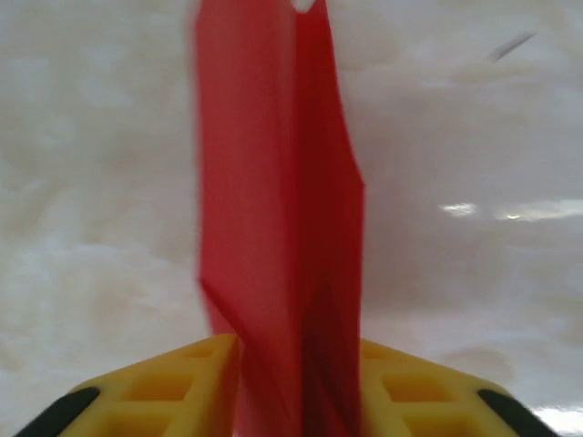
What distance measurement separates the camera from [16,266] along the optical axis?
0.17 m

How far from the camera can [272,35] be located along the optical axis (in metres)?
0.12

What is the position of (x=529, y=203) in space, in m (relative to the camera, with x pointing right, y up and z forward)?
(0.078, 0.006, 0.114)

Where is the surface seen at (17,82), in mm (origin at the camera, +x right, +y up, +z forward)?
(-120, 62, 158)

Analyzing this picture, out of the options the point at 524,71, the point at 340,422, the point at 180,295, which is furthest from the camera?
the point at 180,295

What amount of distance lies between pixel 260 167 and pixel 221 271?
42mm

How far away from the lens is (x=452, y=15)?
11.5 cm

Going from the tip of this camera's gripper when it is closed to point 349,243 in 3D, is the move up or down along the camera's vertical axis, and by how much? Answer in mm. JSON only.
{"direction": "up", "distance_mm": 27}

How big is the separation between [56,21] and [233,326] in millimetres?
147

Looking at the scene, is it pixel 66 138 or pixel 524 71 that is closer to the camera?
pixel 524 71

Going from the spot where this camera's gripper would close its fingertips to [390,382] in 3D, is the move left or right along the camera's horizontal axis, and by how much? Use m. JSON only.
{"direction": "right", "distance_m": 0.020}

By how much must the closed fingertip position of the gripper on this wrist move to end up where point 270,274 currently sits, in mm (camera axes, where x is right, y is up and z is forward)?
(-6, 17, 25)

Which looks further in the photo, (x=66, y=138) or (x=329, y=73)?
(x=66, y=138)

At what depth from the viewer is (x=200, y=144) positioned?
0.457 feet

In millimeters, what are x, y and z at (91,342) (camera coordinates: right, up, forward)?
(-88, -55, 161)

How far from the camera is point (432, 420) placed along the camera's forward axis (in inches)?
2.27

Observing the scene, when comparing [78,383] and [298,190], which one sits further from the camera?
[78,383]

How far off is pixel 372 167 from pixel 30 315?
0.556ft

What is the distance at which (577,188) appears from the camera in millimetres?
110

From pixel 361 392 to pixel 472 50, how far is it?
11.0cm

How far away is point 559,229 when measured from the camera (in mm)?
112

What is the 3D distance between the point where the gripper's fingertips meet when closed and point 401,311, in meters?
0.05

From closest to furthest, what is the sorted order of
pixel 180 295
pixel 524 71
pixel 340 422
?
1. pixel 340 422
2. pixel 524 71
3. pixel 180 295

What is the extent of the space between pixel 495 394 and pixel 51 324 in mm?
180

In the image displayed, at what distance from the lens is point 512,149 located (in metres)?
0.11

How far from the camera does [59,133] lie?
15.5 cm

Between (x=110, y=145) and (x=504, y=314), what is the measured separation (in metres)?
0.16
